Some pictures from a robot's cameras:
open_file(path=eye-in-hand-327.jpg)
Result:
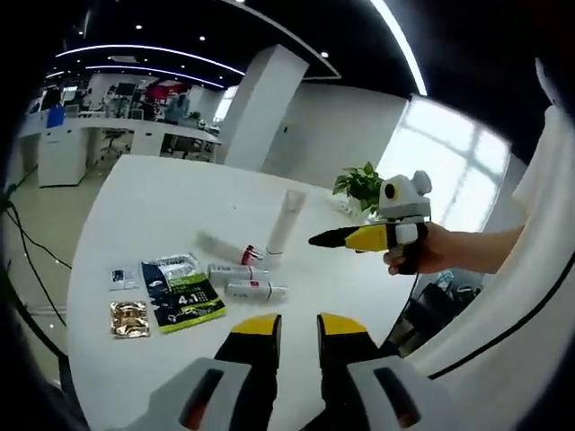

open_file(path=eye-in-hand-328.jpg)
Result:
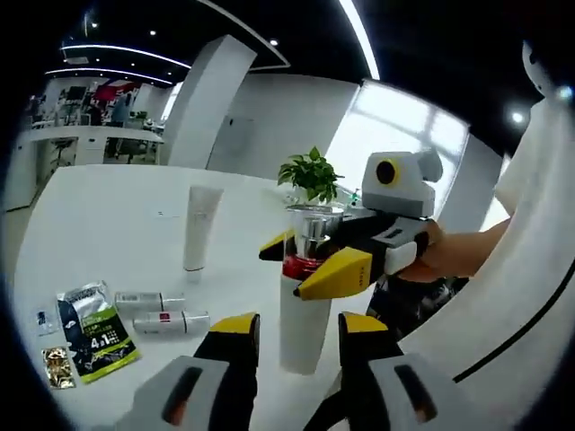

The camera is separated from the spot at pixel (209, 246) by 0.44 meters.
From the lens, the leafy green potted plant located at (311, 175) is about 1.04 meters away.
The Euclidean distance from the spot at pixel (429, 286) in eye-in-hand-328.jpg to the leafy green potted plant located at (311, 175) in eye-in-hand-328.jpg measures 1.33 meters.
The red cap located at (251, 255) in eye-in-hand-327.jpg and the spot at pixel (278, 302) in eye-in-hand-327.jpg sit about 0.11 meters from each other.
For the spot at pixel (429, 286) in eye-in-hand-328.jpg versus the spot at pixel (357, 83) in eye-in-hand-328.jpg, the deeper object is the spot at pixel (357, 83) in eye-in-hand-328.jpg.
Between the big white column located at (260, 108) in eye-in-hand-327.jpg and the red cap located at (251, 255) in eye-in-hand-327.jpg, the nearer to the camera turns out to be the red cap.
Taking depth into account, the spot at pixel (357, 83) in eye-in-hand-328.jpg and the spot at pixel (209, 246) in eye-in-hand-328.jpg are 2.98 meters apart.
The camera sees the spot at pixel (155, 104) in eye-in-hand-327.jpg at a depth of 2.54 meters.
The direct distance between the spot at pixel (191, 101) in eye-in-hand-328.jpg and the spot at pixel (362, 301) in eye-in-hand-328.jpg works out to 2.84 meters.
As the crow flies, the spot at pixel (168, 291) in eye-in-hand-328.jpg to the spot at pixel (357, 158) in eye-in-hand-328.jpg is 2.52 meters.
